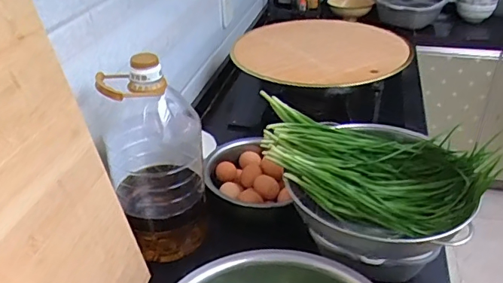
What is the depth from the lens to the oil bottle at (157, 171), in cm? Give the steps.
Edges: (137, 53), (174, 260)
True size across the line of sight ≈ 35.7 cm
Apparent size = √((174 - 137)² + (260 - 53)²) = 210 px
Focal length ≈ 480 px
Depth = focal length × true size / apparent size = 480 × 35.7 / 210 = 81.6 cm
